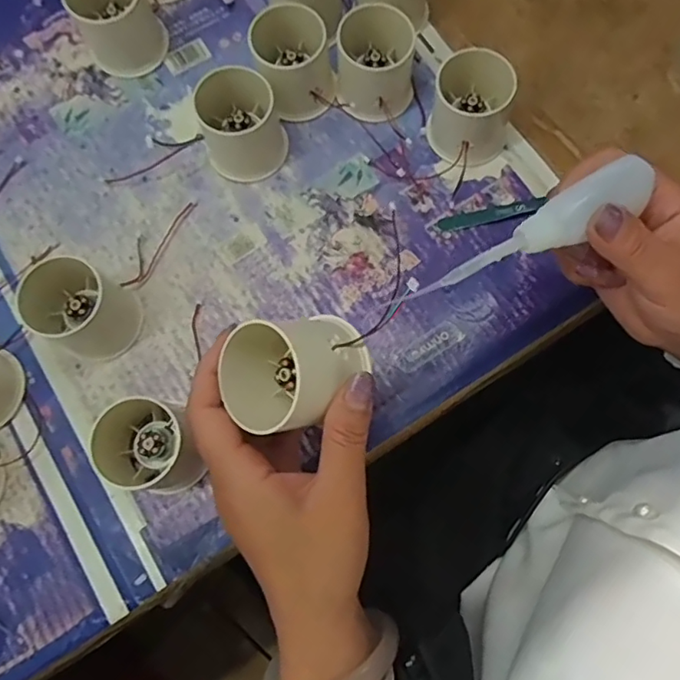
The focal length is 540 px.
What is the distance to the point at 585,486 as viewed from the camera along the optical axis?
323mm

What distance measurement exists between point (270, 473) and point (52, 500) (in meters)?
0.185

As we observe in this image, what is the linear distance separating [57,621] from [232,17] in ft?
1.411

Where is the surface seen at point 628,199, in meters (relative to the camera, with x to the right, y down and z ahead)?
(0.129, -0.063, 0.238)

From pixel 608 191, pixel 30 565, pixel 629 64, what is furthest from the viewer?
pixel 629 64

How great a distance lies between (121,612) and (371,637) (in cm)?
16.2

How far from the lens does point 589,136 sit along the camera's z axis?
1.252ft

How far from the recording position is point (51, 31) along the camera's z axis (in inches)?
16.82

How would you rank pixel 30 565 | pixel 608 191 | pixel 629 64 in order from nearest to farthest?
pixel 608 191, pixel 30 565, pixel 629 64

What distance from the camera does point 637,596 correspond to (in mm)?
208

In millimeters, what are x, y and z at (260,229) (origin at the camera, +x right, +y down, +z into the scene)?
(-54, -76, 382)

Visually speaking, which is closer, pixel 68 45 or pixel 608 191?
pixel 608 191

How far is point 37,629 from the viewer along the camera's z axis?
332 mm

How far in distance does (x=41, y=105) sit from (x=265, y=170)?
0.555 feet

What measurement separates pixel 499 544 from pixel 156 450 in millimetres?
247

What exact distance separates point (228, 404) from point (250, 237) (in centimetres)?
16.5

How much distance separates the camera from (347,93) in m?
0.398

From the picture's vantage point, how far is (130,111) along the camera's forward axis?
41.2 centimetres

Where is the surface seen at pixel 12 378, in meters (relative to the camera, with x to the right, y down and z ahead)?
(-0.212, 0.025, 0.368)

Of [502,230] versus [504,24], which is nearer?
[502,230]

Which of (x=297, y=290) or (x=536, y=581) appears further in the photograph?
(x=297, y=290)

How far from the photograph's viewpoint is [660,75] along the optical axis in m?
0.390

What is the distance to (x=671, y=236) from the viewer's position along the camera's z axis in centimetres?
25.1
